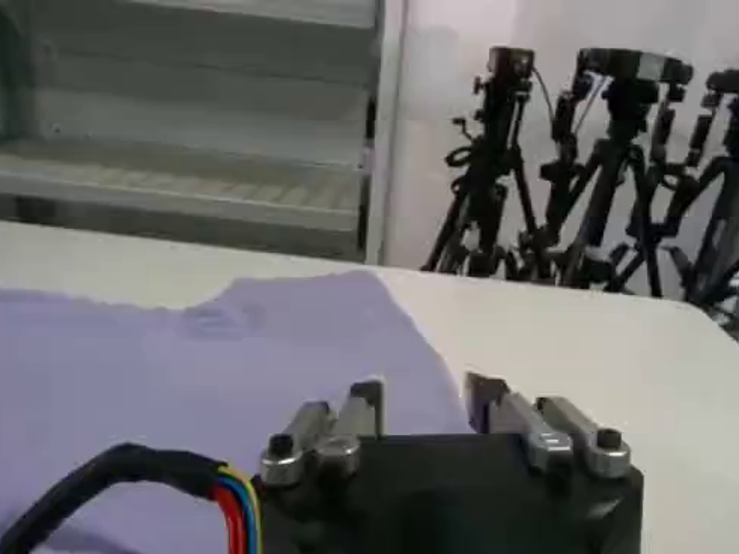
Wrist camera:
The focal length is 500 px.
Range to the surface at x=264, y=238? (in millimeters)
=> It's about 1360 millimeters away.
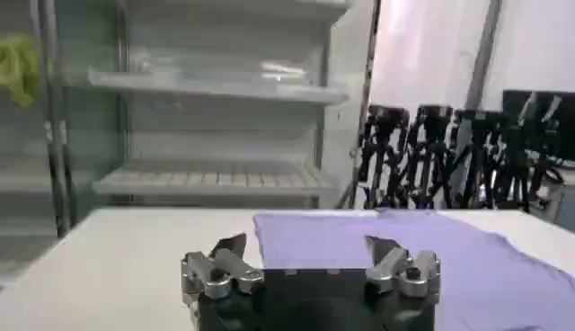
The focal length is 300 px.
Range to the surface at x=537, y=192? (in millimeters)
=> It's about 1465 millimeters away.
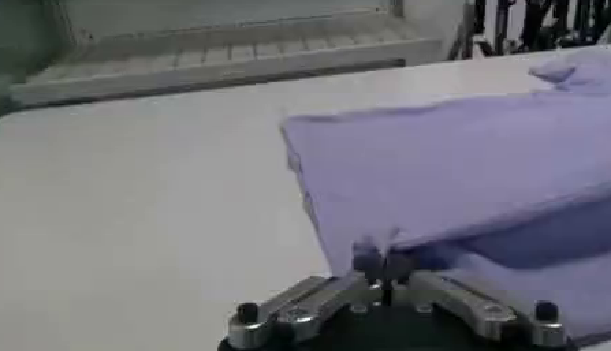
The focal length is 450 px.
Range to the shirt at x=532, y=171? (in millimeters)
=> It's about 344 millimeters away.
